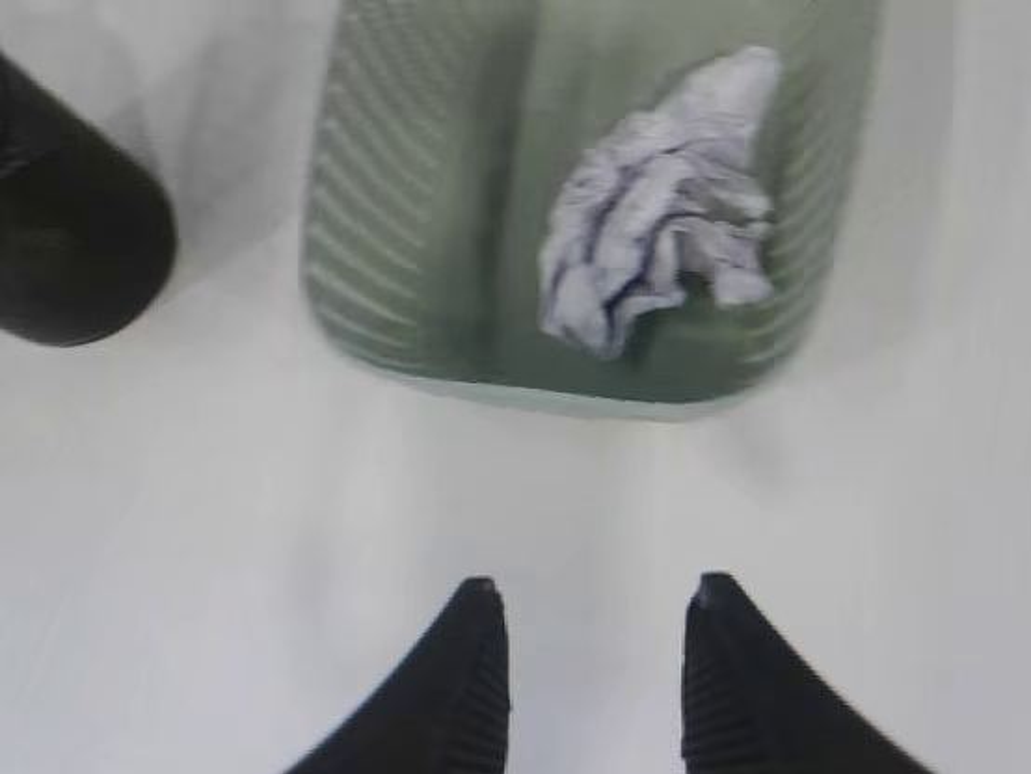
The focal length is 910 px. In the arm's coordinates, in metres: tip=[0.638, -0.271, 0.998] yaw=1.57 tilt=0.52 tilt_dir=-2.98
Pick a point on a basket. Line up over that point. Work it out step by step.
Basket: pixel (393, 207)
Spot straight below the gripper: (631, 529)
Offset right in the picture ~ -0.077 m
Offset up in the picture ~ 0.109 m
Picture right, in the arm's axes = (cos(yaw), sin(yaw)) = (cos(1.57), sin(1.57)) = (0.001, 1.000)
Picture up, in the arm's axes = (-sin(yaw), cos(yaw)) = (-1.000, 0.001)
Move = offset right * picture right + offset up * picture up = -0.077 * (0.001, 1.000) + 0.109 * (-1.000, 0.001) = (-0.109, -0.077) m
Goal = tip + move = (0.638, -0.271) + (-0.109, -0.077) = (0.529, -0.348) m
Distance to move = sqrt((-0.109)**2 + (-0.077)**2) = 0.133 m
Lined up to begin with (within 0.02 m)? 0.133 >= 0.02, so no
